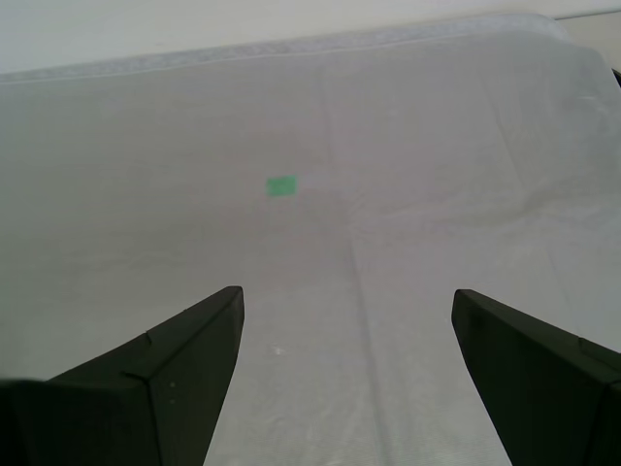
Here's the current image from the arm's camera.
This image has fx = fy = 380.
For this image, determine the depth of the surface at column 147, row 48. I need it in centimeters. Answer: 40.7 cm.
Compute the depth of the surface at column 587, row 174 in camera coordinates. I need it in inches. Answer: 14.0 in.
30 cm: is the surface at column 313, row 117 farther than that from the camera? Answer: Yes.
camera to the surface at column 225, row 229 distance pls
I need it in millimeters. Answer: 333 mm.
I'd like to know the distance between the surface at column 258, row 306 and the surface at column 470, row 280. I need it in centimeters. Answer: 17.9 cm.
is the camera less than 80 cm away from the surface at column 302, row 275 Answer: Yes.
